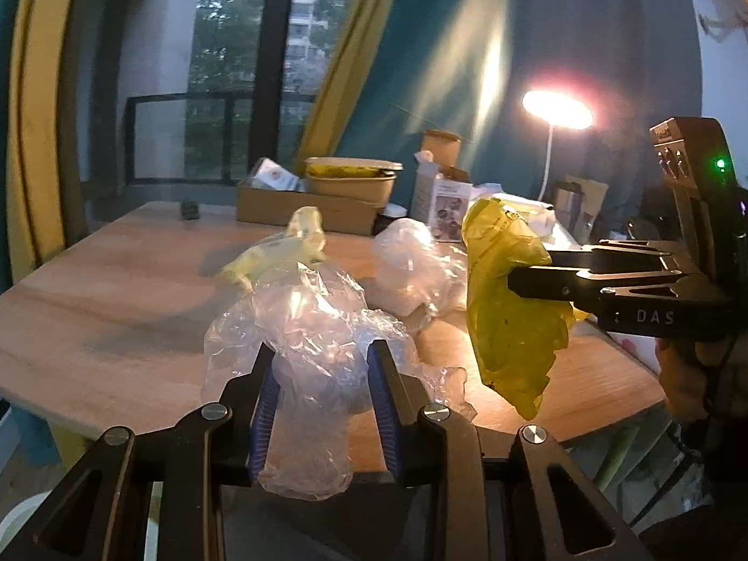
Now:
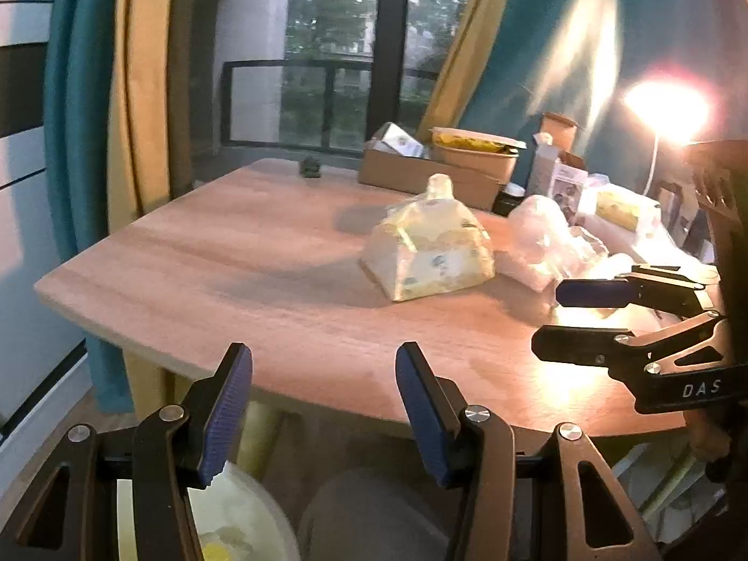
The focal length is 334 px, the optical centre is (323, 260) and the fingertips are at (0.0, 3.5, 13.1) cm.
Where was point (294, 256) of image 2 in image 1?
[153, 307]
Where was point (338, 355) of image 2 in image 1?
[177, 401]
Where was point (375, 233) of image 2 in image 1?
[218, 281]
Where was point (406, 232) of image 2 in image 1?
[246, 277]
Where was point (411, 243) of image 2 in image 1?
[250, 288]
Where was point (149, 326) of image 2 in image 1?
[29, 382]
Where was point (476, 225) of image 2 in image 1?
[324, 260]
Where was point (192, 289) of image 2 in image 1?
[64, 345]
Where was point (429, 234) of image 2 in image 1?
[271, 275]
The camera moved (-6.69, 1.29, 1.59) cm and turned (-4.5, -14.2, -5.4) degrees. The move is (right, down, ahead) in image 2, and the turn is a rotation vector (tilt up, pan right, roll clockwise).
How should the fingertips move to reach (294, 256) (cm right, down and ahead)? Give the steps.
In image 1: (153, 307)
Lens distortion: too large to triangulate
Depth: about 33.5 cm
Right of the camera = (x - centre x) * depth / focal length = (294 - 323) * 33.5 / 334 = -2.9 cm
Down from the camera = (y - centre y) * depth / focal length = (256 - 260) * 33.5 / 334 = -0.4 cm
Offset = (right, down, depth) - fingertips = (-2.9, -0.4, 33.5) - (0.0, 3.5, 13.1) = (-2.9, -3.9, 20.4) cm
Is that point where the fingertips would close? no
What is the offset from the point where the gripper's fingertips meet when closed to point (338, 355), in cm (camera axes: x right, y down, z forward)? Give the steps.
In image 1: (177, 401)
Lens distortion: too large to triangulate
Depth: about 22.0 cm
Right of the camera = (x - centre x) * depth / focal length = (338 - 323) * 22.0 / 334 = 1.0 cm
Down from the camera = (y - centre y) * depth / focal length = (355 - 260) * 22.0 / 334 = 6.3 cm
Offset = (right, down, depth) - fingertips = (1.0, 6.3, 22.0) - (0.0, 3.5, 13.1) = (1.0, 2.8, 8.9) cm
Is that point where the fingertips would close? no
